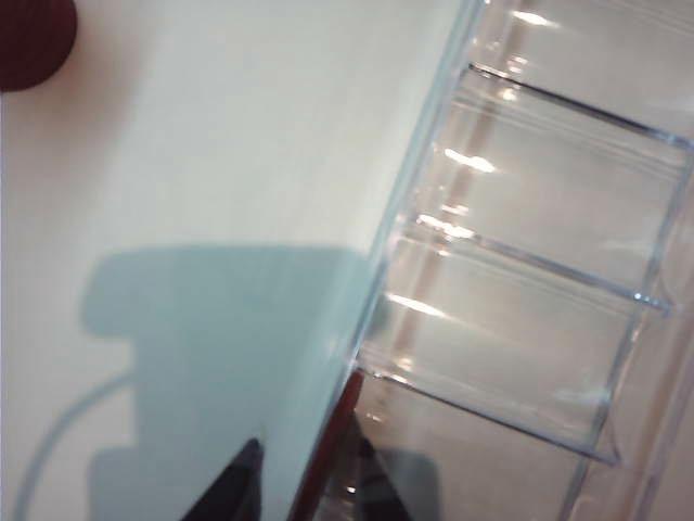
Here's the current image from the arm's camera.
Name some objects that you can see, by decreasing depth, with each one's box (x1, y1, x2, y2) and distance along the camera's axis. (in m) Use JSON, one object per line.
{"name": "clear plastic organizer", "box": [471, 0, 694, 138], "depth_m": 0.138}
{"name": "clear plastic organizer", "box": [360, 67, 692, 469], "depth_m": 0.136}
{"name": "clear plastic organizer", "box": [357, 379, 642, 521], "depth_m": 0.135}
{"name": "dark red cylinder", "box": [0, 0, 77, 91], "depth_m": 0.129}

